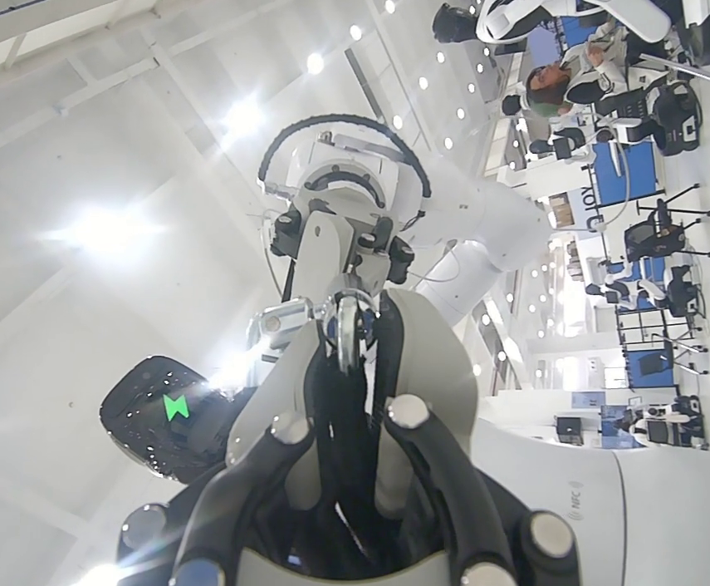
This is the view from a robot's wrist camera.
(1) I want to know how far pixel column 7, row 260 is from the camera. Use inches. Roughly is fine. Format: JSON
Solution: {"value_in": 104}
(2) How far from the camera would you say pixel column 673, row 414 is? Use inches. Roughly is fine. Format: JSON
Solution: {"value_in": 165}
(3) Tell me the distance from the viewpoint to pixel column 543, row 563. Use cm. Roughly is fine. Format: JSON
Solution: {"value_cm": 6}
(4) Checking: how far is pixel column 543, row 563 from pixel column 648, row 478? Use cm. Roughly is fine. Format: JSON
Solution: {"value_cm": 39}
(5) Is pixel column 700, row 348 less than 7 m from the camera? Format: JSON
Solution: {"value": true}
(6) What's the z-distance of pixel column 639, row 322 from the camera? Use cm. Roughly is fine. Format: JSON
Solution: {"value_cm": 445}
